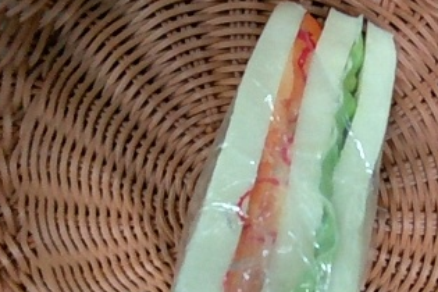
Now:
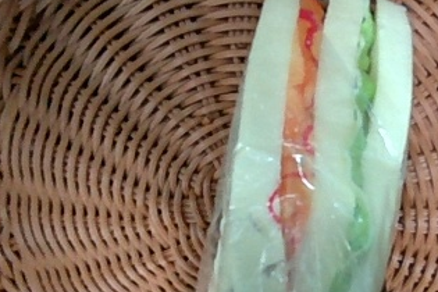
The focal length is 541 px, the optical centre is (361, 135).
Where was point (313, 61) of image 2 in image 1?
[303, 79]
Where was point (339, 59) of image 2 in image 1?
[327, 77]
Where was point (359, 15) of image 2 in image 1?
[350, 39]
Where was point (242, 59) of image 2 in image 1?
[241, 72]
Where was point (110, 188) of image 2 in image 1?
[121, 191]
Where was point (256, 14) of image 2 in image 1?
[256, 33]
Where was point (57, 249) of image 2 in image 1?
[71, 247]
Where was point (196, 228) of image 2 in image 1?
hidden
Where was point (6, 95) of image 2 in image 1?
[26, 104]
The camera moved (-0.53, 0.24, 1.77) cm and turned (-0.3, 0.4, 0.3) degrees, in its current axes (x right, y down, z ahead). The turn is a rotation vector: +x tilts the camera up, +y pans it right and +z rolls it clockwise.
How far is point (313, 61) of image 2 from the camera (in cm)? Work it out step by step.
In image 1: (303, 79)
Lens distortion: small
With the camera's turn undone = (303, 79) rotated by (0.3, -0.4, -0.3) degrees = (299, 76)
Shift in y = 76 - 61 = 15 px
Pixels from centre = 76 - 135 = -59 px
Depth = (focal length * move down - pixels from centre * move ahead) / shift = (541 * 0.24 - (-59) * 1.77) / 15 = (129.84 - (-104.43)) / 15 = 234.27 / 15 = 15.6 cm
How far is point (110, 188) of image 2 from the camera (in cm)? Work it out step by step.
In image 1: (121, 191)
Lens distortion: small
With the camera's turn undone = (121, 191) rotated by (0.3, -0.4, -0.3) degrees = (117, 190)
Shift in x = 117 - 110 = 7 px, too small to triangulate
Depth by eye: about 21.7 cm
